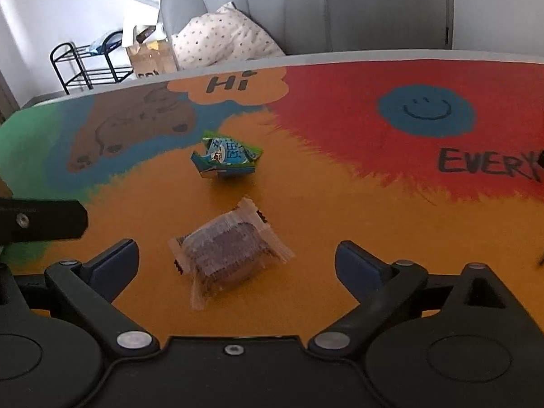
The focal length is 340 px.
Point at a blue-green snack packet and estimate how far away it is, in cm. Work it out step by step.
Location: (227, 156)
Edges: (190, 155), (259, 155)
Size in pixels = 259 - 190 = 69 px
Physical size ≈ 5.3 cm
Depth = focal length * physical size / size in pixels = 340 * 5.3 / 69 = 26.1 cm
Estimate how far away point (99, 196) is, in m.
0.278
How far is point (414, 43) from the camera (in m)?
1.602
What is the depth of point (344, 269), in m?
0.117
